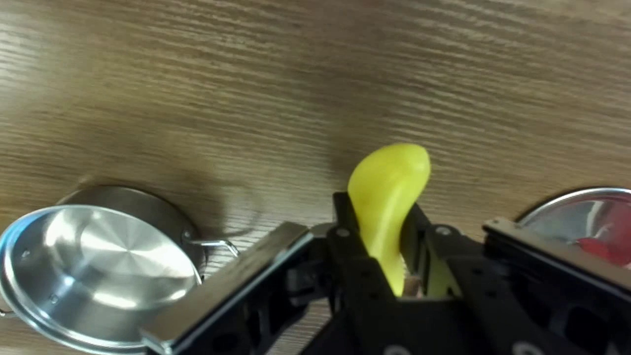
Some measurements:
Operator: What's the camera depth reading for the surface at 530,211? Tell me briefly.
Robot: Approximately 7.8 in.
Operator: Quick one: depth of the banana at pixel 390,174? Tell me briefly.
Robot: I'd say 5.8 in.
Operator: Is the surface at 573,237 at a shallower depth than the surface at 451,32? Reply YES or NO.
Robot: NO
Operator: Where along the depth axis is the surface at 122,317, counting from the camera? Tell me briefly.
Robot: 8.2 in or so.
Operator: Answer this for the image: the surface at 23,129 closer to the camera than the pot at pixel 118,276? Reply YES or NO.
Robot: YES
Operator: Between the surface at 116,318 and the surface at 196,22, which is further from where the shot was taken? Tell me briefly.
Robot: Farther: the surface at 116,318
Operator: Taking depth into account, what's the distance between the surface at 23,129 and the pot at pixel 118,276? Tell me briefly.
Robot: My estimate is 3.6 in.
